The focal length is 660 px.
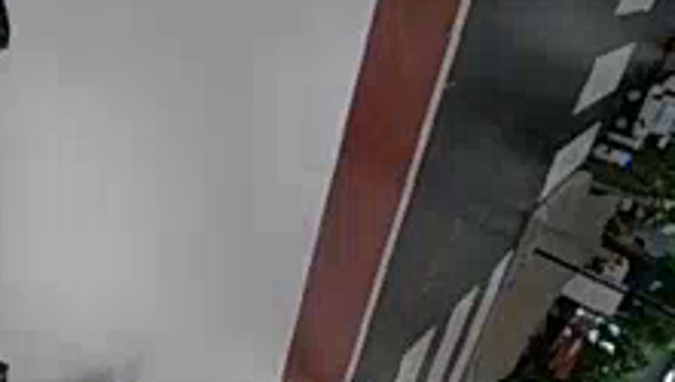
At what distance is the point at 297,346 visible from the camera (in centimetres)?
309.7

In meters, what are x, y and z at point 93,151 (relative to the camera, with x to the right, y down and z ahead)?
(-0.136, -0.022, 0.357)

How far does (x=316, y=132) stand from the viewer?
0.56 metres

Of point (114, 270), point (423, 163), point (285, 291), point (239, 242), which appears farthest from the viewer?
point (423, 163)

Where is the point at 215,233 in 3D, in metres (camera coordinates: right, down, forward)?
(-0.094, 0.033, 0.498)

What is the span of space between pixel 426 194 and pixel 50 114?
136.01 inches

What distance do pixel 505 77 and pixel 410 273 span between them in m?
1.30

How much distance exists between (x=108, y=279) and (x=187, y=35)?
16.3cm

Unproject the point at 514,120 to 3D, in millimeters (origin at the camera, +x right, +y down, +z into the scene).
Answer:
(1190, -477, 4680)

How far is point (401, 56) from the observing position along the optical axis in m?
2.73

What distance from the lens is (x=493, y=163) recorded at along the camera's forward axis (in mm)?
4699

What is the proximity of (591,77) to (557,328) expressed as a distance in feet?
21.45

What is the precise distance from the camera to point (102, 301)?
16.36 inches

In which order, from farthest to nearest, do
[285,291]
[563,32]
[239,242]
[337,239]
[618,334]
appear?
1. [618,334]
2. [563,32]
3. [337,239]
4. [285,291]
5. [239,242]

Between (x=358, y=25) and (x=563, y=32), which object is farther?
(x=563, y=32)

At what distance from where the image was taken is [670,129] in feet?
30.54

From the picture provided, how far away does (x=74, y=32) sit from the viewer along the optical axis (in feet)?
1.04

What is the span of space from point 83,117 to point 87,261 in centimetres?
9.6

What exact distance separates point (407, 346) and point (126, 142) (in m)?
4.56

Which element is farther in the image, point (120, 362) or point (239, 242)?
point (239, 242)

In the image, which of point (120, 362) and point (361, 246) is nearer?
point (120, 362)

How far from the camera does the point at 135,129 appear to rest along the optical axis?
0.38 m

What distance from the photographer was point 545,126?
5703 millimetres
